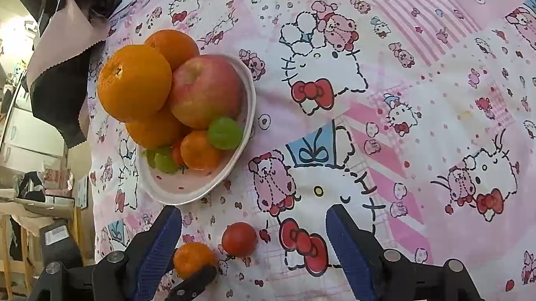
front-most of the apple at x=205, y=92, the tangerine at x=134, y=83 = The tangerine
the apple at x=205, y=92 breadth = 78 millimetres
